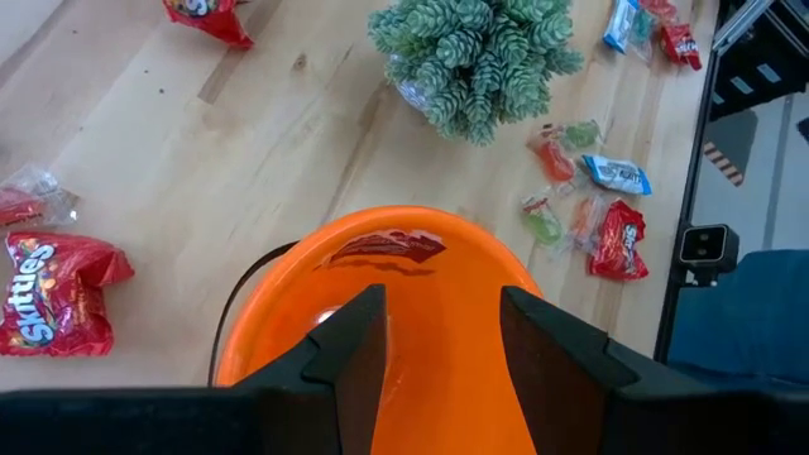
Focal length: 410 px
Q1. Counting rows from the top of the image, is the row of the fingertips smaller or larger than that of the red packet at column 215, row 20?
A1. The row number is larger for the fingertips.

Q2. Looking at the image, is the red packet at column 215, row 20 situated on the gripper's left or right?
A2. I'm going with left.

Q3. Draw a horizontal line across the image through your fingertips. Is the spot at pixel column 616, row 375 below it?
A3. Yes.

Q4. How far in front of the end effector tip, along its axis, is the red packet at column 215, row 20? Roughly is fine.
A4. 22 cm along the approach axis.

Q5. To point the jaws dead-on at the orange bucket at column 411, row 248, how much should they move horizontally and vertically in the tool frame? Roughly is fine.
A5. You'd move 1 cm left and 3 cm down.

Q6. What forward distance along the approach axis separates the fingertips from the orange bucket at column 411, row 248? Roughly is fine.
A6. Something like 12 cm.

